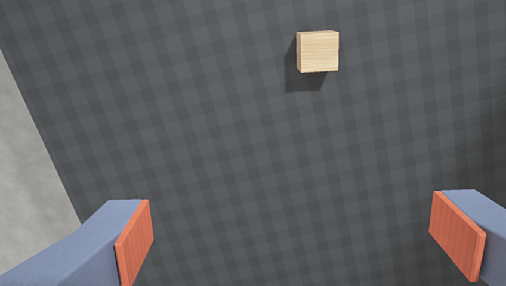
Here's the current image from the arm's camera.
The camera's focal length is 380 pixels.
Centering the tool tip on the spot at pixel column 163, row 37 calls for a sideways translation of 4 inches to the left.
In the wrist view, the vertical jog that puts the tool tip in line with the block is 1 inch up.
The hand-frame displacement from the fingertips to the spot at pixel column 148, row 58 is 4 inches to the left, 1 inch up and 11 inches forward.
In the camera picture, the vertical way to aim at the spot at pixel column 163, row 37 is up.
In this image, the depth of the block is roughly 13 inches.
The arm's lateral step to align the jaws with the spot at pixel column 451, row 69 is 7 inches to the right.
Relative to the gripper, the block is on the right.
